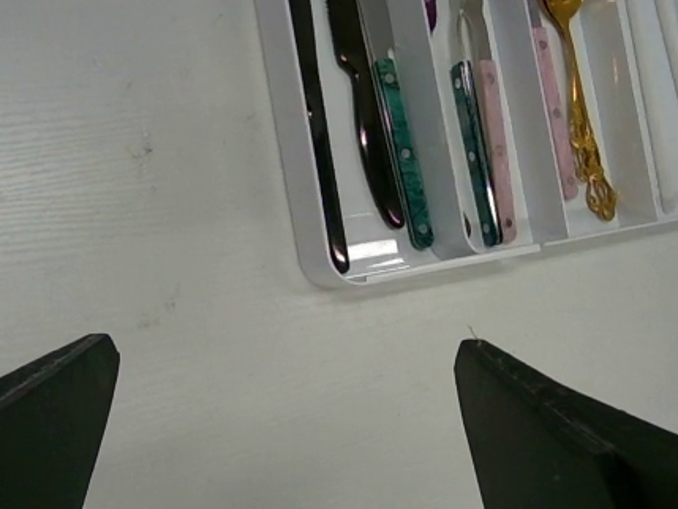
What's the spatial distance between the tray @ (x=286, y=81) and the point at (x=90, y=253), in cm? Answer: 14.0 centimeters
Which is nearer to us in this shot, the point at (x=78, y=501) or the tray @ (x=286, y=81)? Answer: The point at (x=78, y=501)
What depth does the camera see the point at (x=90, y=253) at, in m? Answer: 0.303 meters
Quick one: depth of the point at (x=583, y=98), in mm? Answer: 437 millimeters
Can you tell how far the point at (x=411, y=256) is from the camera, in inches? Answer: 14.7 inches
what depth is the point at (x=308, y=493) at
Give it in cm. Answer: 33.6 centimeters
